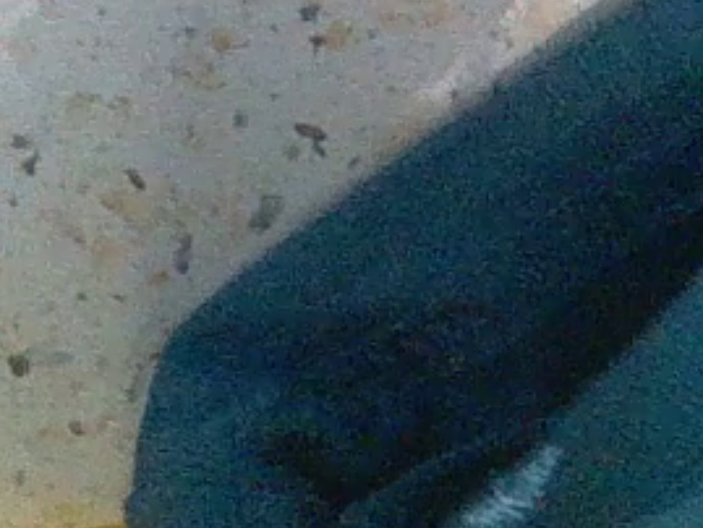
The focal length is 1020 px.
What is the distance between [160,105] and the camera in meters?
0.076

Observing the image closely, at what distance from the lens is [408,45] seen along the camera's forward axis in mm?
77

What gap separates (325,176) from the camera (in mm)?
80

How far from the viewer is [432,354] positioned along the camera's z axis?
0.083 m

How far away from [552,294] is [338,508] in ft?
0.079

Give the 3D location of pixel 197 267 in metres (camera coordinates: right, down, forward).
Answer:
(-0.012, 0.000, 0.082)

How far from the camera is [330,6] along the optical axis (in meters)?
0.075

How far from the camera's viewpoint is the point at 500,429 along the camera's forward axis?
0.084 metres

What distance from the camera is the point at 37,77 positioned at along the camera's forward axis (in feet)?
0.241

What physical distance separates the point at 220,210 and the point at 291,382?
0.049ft

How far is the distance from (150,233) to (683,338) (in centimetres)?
4.2

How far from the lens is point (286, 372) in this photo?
0.082 meters

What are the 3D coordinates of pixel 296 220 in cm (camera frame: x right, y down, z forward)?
(-0.4, -0.4, 8.1)

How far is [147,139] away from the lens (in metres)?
0.077

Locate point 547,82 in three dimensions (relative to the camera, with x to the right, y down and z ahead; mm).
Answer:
(15, -14, 79)
